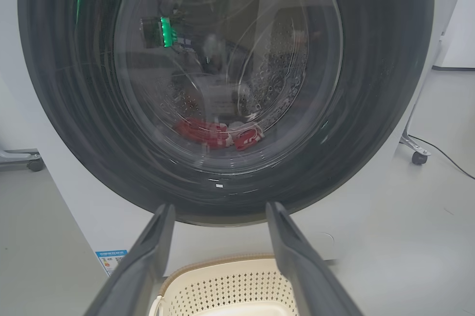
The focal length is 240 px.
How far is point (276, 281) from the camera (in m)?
0.427
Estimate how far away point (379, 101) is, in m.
0.287
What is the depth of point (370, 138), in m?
0.306
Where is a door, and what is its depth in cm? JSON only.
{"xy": [67, 120], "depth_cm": 26.6}
